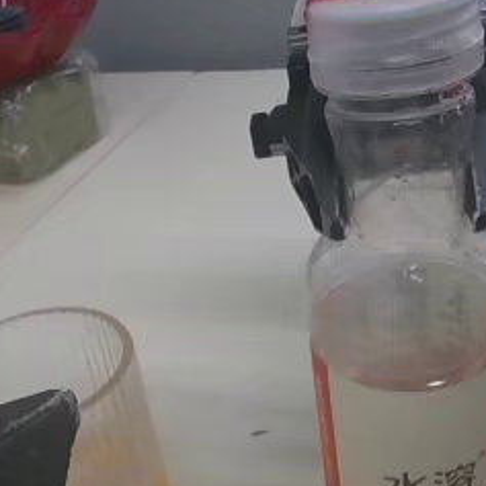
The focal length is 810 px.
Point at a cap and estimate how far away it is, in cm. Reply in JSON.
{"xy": [394, 33], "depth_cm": 17.6}
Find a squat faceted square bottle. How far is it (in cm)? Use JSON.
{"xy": [413, 300], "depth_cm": 20.6}
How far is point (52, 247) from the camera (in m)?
0.536
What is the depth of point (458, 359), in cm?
21.2
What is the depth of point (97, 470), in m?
0.257
